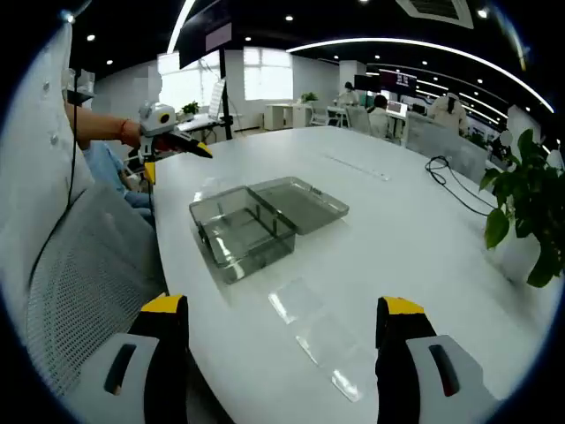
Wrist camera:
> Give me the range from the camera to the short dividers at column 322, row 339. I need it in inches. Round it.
7 in.
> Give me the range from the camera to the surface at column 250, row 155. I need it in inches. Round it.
25 in.
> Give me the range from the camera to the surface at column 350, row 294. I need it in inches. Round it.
8 in.
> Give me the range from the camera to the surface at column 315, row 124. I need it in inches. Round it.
138 in.
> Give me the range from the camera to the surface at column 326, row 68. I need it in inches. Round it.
187 in.
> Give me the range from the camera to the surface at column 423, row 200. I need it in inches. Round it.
16 in.
